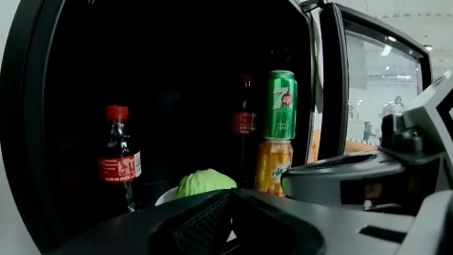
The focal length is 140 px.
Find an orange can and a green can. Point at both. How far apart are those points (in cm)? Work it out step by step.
Orange can: at (275, 159), depth ~ 21.1 cm
Green can: at (280, 109), depth ~ 20.5 cm
Offset across the image ~ 7.7 cm
Depth offset = 21.1 - 20.5 = 0.6 cm
Straight-line distance = sqrt(offset across the image**2 + depth offset**2) = sqrt(7.7**2 + 0.6**2) = 7.7 cm
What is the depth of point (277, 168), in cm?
21.0
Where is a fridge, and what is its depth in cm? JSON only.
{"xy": [143, 10], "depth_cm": 17.6}
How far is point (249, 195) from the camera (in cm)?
9.0
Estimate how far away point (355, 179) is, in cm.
7.5
